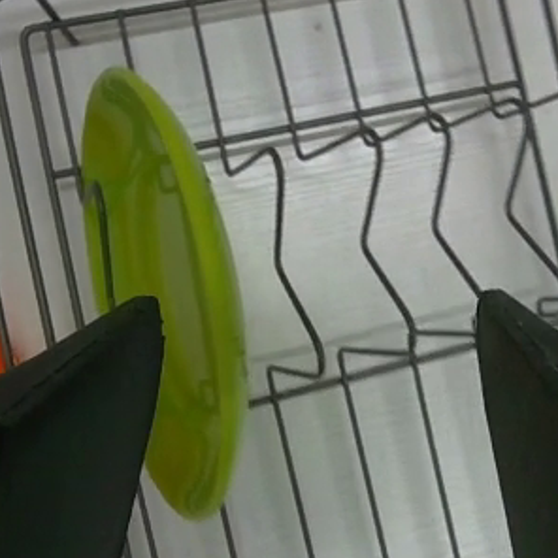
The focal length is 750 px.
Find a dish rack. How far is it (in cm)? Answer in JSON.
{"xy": [402, 14], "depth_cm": 35.2}
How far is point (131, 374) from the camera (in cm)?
12.7
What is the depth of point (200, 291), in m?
0.19
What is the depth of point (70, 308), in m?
0.32
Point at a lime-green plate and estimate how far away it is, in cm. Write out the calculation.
Location: (166, 240)
Edges: (111, 68), (220, 504)
Apparent size = √((220 - 111)² + (504 - 68)²) = 449 px
True size ≈ 13.6 cm
Distance = focal length · true size / apparent size = 750 · 13.6 / 449 = 22.7 cm
